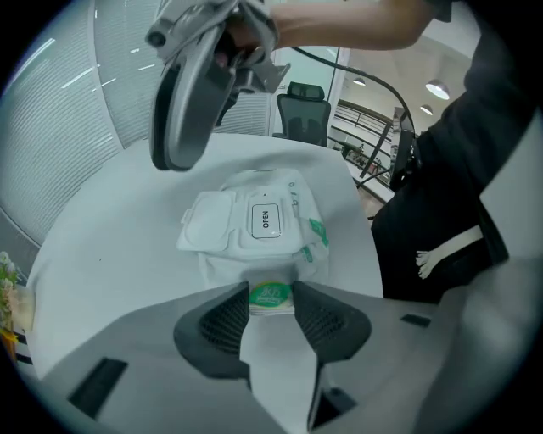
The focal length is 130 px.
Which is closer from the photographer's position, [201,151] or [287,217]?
[201,151]

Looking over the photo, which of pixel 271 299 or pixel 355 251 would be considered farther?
pixel 355 251

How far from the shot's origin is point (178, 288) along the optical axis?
123 mm

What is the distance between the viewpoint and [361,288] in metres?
0.138

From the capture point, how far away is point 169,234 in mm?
165

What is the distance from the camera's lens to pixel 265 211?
0.126 metres

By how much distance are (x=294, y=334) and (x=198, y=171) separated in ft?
1.113

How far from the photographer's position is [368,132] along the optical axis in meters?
1.620

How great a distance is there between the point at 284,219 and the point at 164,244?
0.177m

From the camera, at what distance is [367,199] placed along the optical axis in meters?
1.536

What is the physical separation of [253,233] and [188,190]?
19.4 centimetres

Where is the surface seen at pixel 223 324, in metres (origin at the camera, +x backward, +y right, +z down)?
(-0.061, -0.029, 0.064)

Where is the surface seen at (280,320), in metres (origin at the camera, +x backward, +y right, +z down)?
(-0.116, 0.010, 0.111)

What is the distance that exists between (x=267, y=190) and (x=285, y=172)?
0.066 m

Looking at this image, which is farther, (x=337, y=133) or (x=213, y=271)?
(x=337, y=133)

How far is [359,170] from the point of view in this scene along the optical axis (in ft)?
5.359

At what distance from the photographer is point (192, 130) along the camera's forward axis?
0.225 feet
